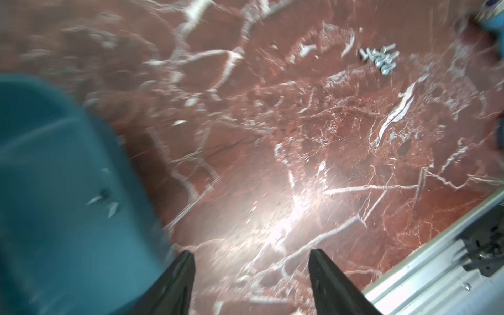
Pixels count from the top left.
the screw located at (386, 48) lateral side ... right
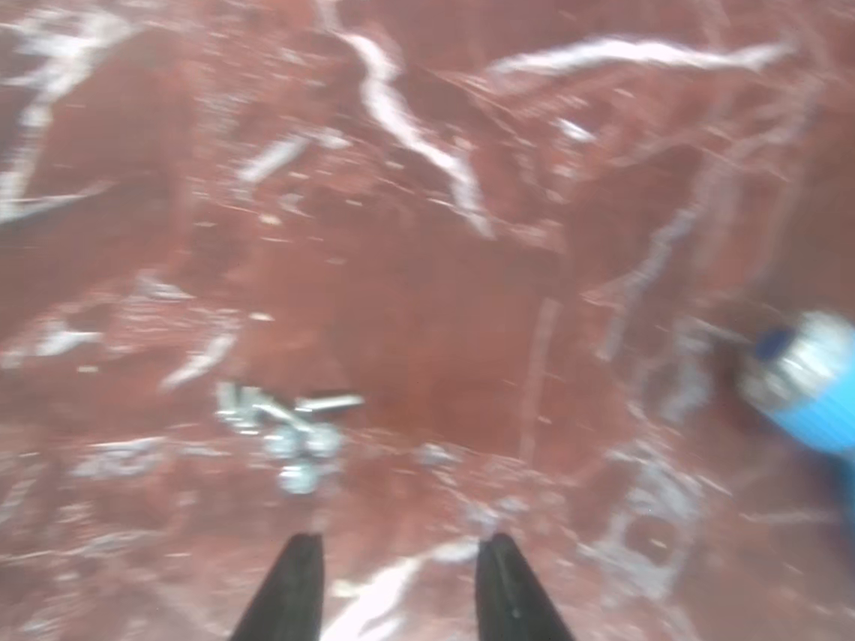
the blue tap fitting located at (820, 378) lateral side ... right
